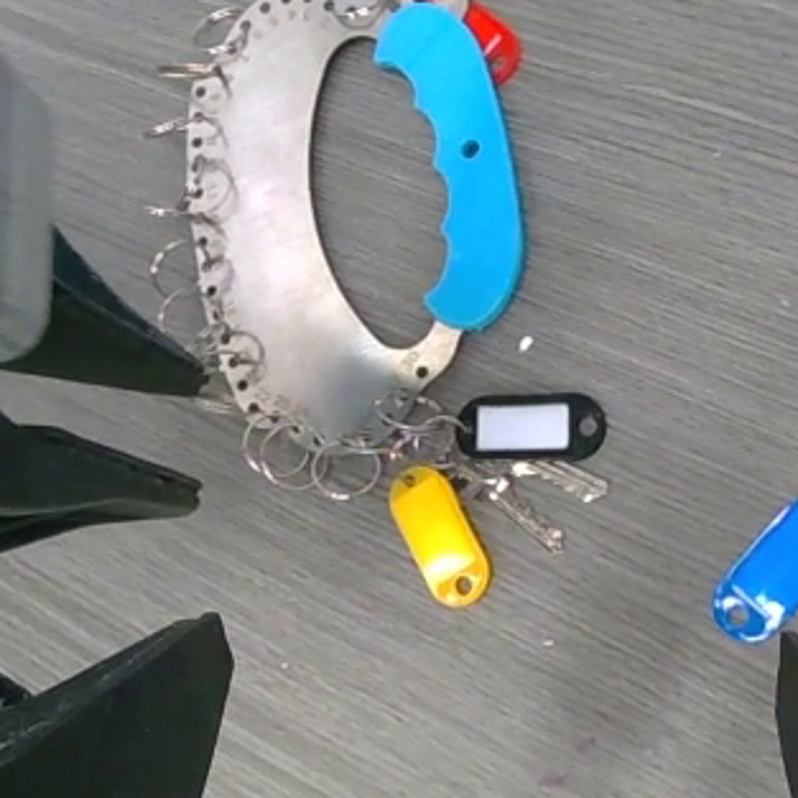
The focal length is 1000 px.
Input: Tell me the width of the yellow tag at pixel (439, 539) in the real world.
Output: approximately 21 mm
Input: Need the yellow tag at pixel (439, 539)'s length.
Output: approximately 50 mm
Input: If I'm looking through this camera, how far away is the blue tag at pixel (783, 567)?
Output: approximately 291 mm
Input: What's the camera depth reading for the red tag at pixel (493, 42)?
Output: approximately 334 mm
